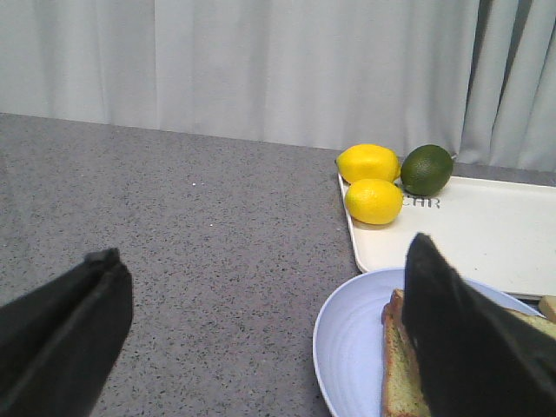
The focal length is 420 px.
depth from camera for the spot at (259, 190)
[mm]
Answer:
around 591 mm
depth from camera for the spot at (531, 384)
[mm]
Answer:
around 64 mm
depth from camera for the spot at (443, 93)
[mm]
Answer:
around 697 mm
